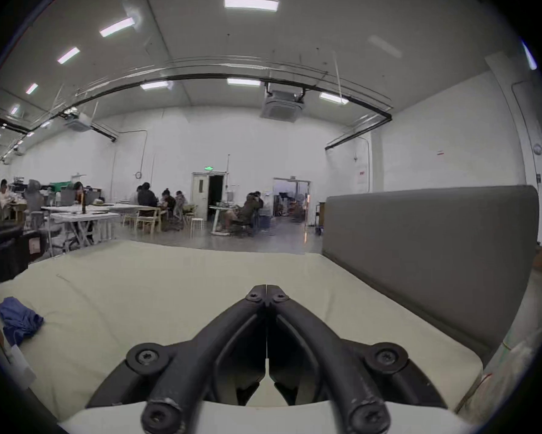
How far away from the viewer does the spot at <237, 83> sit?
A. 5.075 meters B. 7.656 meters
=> A.
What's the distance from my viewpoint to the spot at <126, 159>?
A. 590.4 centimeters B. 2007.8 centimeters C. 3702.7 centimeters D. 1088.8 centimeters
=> A.
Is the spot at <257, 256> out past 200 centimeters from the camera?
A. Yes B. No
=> B.
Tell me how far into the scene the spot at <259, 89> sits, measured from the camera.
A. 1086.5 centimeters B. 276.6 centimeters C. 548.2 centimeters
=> C.
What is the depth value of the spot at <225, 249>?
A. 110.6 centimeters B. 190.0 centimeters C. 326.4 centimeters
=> C.
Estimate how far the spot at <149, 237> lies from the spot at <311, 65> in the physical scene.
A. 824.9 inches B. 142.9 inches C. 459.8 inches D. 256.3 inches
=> D.
